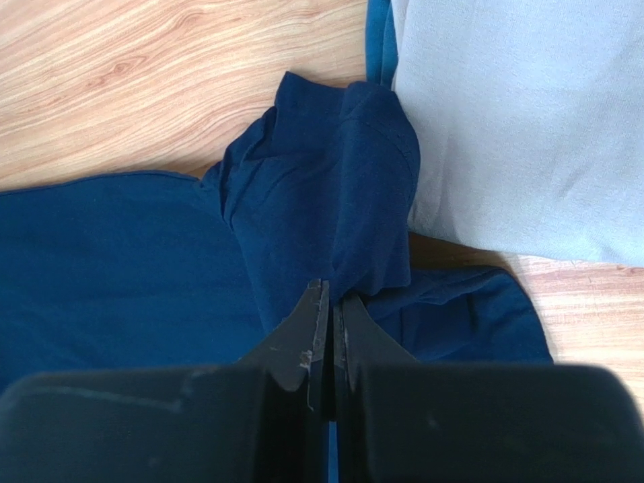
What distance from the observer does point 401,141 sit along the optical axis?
183 mm

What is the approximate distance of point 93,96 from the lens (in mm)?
302

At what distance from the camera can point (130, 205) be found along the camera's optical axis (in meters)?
0.316

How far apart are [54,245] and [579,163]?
0.370 metres

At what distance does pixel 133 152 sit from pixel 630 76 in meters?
0.288

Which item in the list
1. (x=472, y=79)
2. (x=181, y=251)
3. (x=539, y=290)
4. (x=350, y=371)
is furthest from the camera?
(x=181, y=251)

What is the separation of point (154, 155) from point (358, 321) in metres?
0.246

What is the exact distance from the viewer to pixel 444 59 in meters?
0.171

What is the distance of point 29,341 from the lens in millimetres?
397

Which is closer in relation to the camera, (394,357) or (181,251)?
(394,357)

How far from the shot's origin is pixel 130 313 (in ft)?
1.134

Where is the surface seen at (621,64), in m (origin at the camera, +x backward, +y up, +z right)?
(-0.156, 0.066, 0.112)

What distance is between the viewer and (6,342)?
40.9 cm

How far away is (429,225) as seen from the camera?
0.199 meters

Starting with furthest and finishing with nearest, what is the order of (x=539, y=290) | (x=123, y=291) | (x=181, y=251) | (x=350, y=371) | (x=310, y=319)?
1. (x=123, y=291)
2. (x=181, y=251)
3. (x=539, y=290)
4. (x=310, y=319)
5. (x=350, y=371)

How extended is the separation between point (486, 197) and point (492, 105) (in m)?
0.037

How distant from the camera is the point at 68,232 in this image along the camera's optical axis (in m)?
0.345

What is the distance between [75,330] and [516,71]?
0.380 m

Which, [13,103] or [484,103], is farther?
[13,103]

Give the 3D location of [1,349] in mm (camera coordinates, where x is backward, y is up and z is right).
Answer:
(-416, -102, -302)

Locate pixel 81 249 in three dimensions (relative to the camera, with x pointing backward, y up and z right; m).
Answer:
(-0.345, -0.007, -0.189)

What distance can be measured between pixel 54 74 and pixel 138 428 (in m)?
0.352
